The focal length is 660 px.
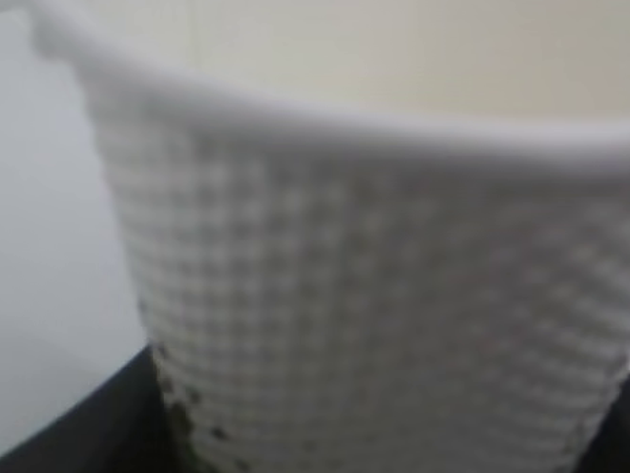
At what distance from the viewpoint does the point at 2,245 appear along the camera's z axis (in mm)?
243

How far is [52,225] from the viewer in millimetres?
257

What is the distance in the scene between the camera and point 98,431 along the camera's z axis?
0.267ft

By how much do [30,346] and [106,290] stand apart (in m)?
0.031

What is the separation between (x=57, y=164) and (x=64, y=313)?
9.0 cm

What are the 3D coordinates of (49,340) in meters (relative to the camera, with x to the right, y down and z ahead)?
(-0.081, 0.031, 0.213)

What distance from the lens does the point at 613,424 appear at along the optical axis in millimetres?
81

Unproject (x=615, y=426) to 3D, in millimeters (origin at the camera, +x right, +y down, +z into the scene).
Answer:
(37, 23, 81)

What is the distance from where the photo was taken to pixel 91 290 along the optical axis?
23.2 cm

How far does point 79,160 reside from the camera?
29.3 centimetres

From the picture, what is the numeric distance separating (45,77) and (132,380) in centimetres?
29.8

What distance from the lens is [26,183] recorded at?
275 mm

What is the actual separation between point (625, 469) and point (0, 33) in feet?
1.308

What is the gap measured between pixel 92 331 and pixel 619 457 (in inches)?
6.86

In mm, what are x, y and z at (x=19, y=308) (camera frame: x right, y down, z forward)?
(-93, 22, 222)

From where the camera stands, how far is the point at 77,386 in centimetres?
20.1

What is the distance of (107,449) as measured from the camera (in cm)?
7.8
